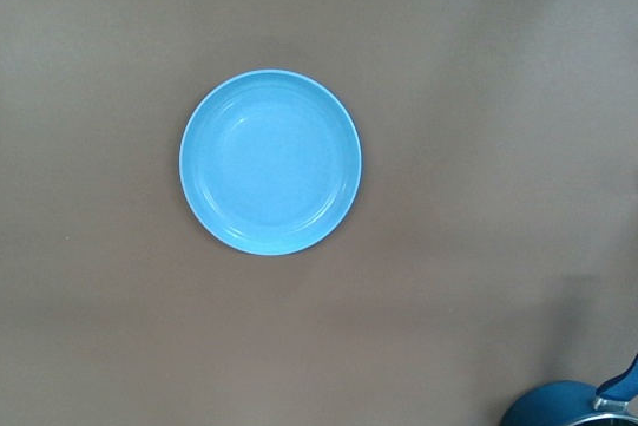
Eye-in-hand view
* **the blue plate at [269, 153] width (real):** 19.9 cm
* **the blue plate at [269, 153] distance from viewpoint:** 51.3 cm
